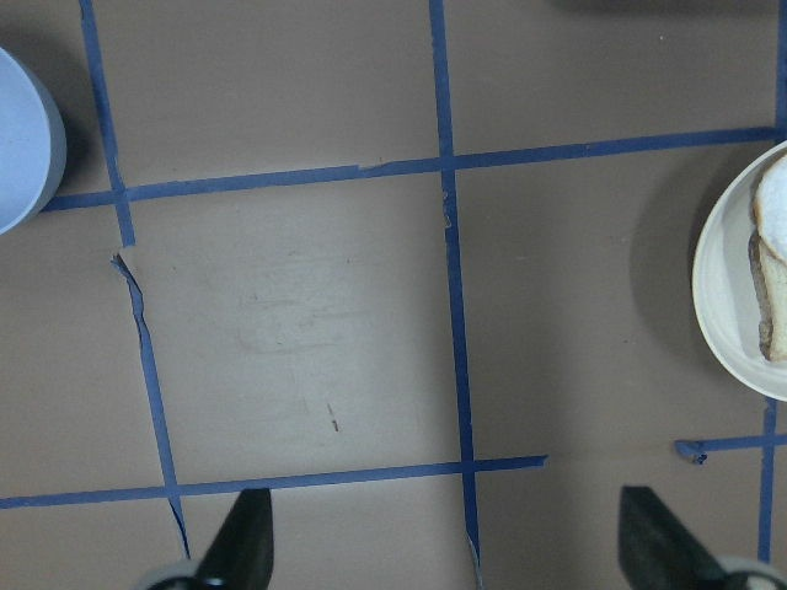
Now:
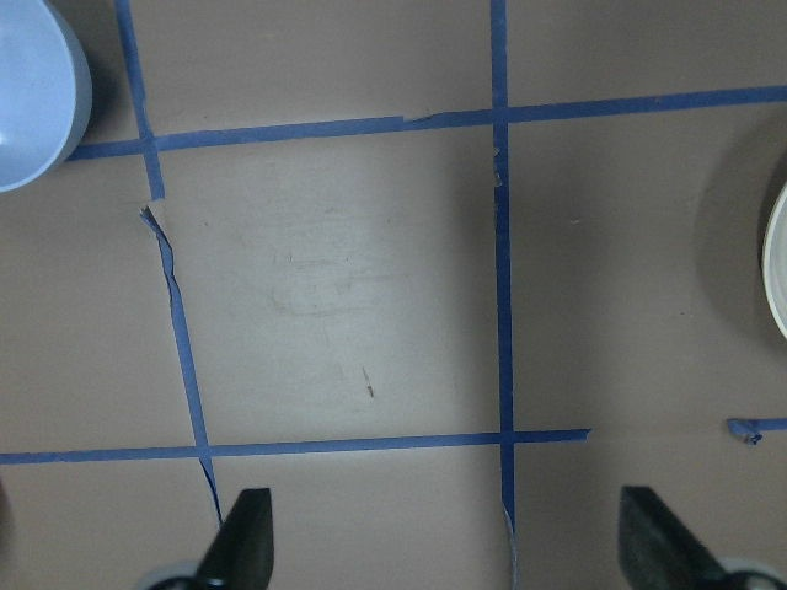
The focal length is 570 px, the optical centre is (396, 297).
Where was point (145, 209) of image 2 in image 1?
[116, 256]
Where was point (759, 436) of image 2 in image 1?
[704, 457]
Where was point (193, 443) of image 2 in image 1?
[162, 483]
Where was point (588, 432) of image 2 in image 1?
[545, 458]
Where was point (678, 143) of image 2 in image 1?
[609, 185]
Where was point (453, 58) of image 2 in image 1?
[402, 113]
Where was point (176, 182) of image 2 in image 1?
[146, 230]
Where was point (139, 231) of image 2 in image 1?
[110, 277]
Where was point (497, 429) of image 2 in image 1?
[458, 458]
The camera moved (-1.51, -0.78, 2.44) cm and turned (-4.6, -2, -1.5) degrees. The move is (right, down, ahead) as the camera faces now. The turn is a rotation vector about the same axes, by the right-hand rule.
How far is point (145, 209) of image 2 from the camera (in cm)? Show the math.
Match in image 1: (116, 256)
Lens distortion: small
Without the rotation = (116, 256) rotated by (4.6, 2, 1.5) degrees = (140, 204)
Disparity in x = 140 − 145 = -5 px, too small to triangulate
Estimated depth ≈ 40.9 cm
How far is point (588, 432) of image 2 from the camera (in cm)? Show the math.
Match in image 1: (545, 458)
Lens distortion: small
Without the rotation = (545, 458) rotated by (4.6, 2, 1.5) degrees = (560, 415)
Disparity in x = 560 − 588 = -28 px
Pixels from centre = 560 − 396 = 164 px
Depth = (focal length × move right − pixels from centre × move ahead) / disparity = (570 × (-1.51) − 164 × 2.44) / (-28) = (-860.7 − 400.16) / (-28) = -1260.86 / (-28) = 45.0 cm
